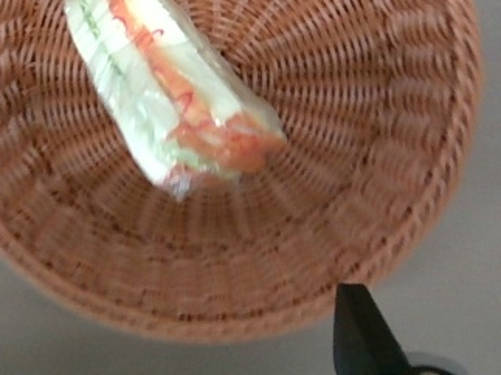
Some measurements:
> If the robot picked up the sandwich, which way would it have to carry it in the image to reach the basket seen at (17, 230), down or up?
down
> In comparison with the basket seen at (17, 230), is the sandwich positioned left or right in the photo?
right
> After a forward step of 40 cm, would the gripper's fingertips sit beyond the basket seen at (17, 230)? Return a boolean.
True
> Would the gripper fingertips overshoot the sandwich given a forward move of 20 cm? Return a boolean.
True
